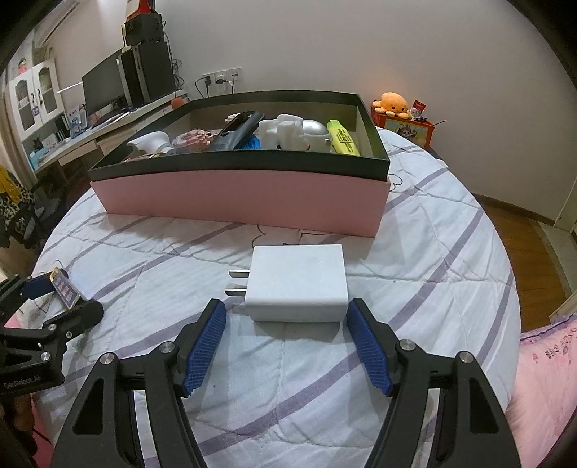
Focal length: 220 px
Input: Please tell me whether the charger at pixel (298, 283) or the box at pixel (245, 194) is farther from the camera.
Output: box
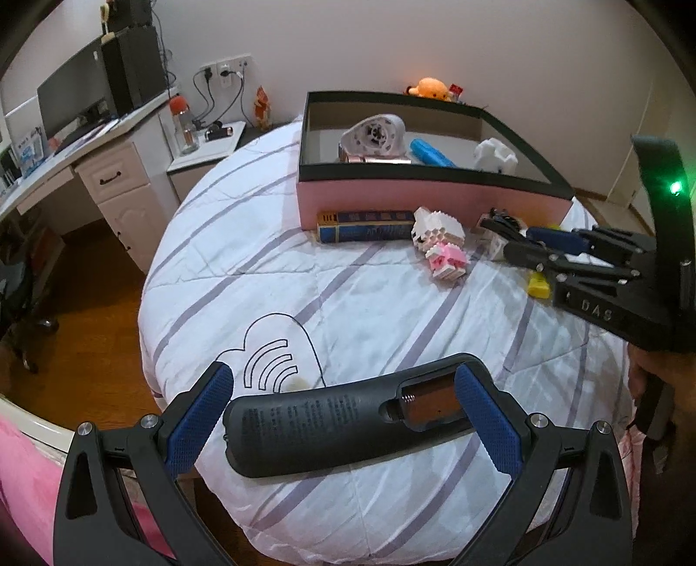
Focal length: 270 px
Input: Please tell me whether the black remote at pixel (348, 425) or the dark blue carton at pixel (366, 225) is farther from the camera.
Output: dark blue carton
